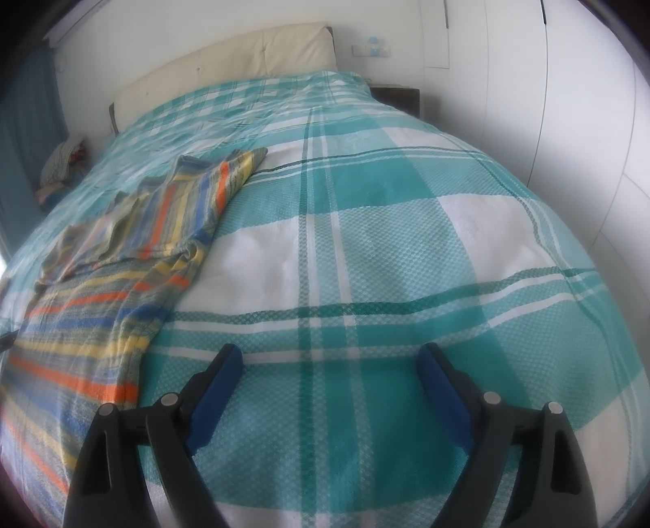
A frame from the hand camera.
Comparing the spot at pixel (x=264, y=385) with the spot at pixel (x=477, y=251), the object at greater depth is the spot at pixel (x=477, y=251).
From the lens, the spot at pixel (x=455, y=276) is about 12.4 cm away.
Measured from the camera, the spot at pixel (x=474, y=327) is 10.5 cm away.
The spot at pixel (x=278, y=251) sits 15.7 cm from the camera.
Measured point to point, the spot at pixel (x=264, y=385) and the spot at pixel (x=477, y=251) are 13.9 cm apart.
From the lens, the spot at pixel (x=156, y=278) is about 15.1 cm away.
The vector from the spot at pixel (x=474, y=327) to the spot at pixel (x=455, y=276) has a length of 3.1 cm.
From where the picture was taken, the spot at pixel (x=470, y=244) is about 13.6 cm away.
